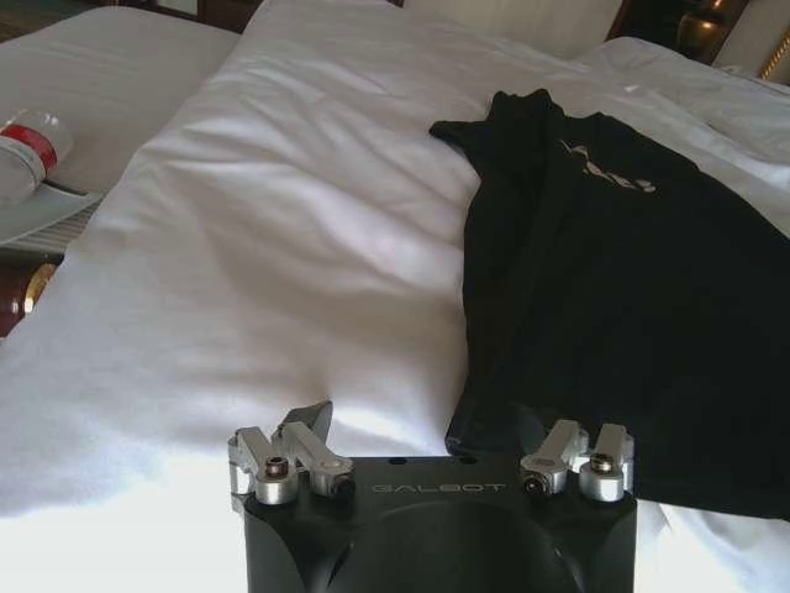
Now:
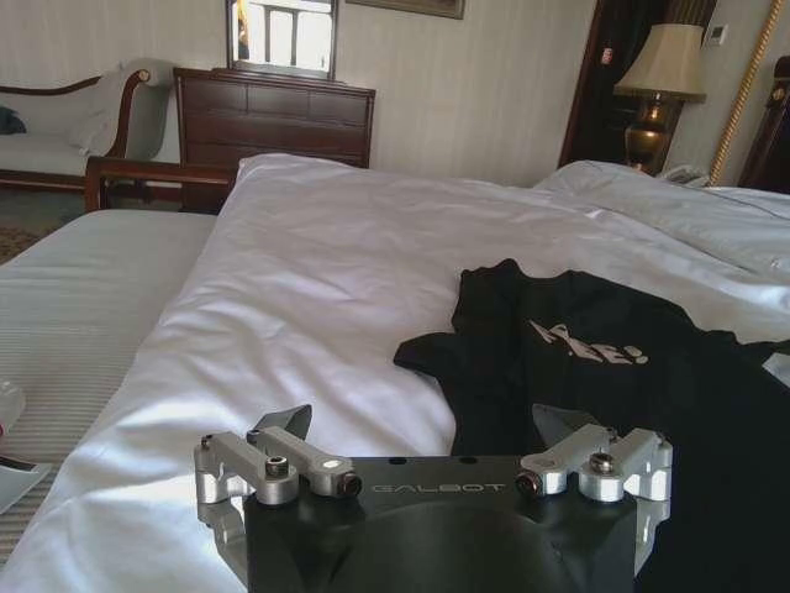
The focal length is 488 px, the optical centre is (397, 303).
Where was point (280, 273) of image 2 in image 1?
[320, 63]
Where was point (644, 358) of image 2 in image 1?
[652, 188]
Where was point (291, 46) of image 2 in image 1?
out of view
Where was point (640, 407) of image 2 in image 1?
[640, 211]
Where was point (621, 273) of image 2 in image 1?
[645, 133]
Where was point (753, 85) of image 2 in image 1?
out of view
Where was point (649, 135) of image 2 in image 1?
[706, 26]
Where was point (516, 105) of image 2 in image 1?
out of view
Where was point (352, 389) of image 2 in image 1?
[390, 147]
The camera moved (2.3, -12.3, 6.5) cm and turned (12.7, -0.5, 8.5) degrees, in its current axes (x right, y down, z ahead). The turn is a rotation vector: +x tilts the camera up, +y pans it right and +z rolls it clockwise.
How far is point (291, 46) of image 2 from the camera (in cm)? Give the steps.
Match in image 1: out of view, so can't triangulate
Estimated depth ≈ 319.7 cm
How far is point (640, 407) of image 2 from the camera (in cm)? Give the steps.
Match in image 1: (640, 211)
Lens distortion: small
Corrected for the turn = (640, 211) rotated by (-12.7, 0.5, -8.5) degrees = (631, 285)
Parallax in y = 285 − 407 = -122 px
Pixels from centre = 285 − 303 = -18 px
Depth = (focal length × move down − pixels from centre × move ahead) ÷ parallax = (488 × (-12.3) − (-18) × 6.5) ÷ (-122) = (-6002.4 − (-117)) ÷ (-122) = -5885.4 ÷ (-122) = 48.2 cm
